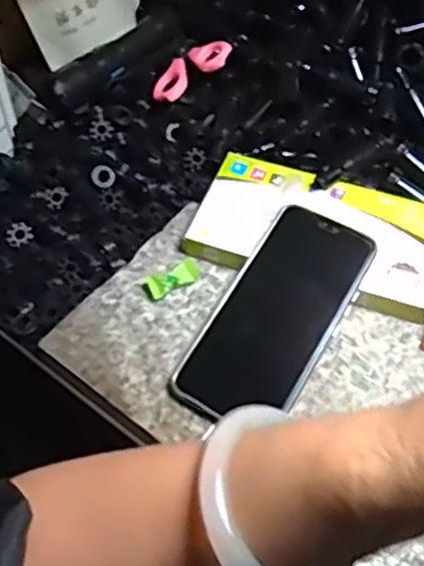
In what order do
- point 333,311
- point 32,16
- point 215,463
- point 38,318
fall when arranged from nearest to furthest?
point 215,463 < point 333,311 < point 38,318 < point 32,16

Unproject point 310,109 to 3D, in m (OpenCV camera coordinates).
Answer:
(0.081, -0.143, 0.570)

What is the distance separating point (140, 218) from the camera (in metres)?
0.576

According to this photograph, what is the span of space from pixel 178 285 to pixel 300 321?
9.6 cm

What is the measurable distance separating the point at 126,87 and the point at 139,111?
2.7cm

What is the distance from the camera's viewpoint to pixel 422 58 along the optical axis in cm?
57.1

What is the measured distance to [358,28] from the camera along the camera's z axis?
0.596m

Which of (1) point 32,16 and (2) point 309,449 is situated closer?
(2) point 309,449

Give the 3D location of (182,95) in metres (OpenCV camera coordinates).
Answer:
(-0.025, -0.161, 0.593)

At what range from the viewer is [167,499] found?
0.263 m

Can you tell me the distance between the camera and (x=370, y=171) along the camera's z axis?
0.549 meters

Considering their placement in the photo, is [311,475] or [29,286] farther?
[29,286]

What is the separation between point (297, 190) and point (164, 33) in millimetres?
202

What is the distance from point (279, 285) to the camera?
0.477 meters

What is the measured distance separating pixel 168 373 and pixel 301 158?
214 millimetres

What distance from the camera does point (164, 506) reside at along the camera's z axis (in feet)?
0.860

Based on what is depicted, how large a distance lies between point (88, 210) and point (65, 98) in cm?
9.7

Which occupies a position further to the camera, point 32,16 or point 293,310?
point 32,16

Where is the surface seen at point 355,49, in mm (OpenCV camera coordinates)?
(124, -201, 587)

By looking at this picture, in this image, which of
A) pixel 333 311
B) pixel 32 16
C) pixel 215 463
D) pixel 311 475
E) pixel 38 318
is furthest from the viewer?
pixel 32 16

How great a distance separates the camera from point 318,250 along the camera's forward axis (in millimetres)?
483

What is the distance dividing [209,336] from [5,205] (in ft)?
0.650

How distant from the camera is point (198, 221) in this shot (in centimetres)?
52.7
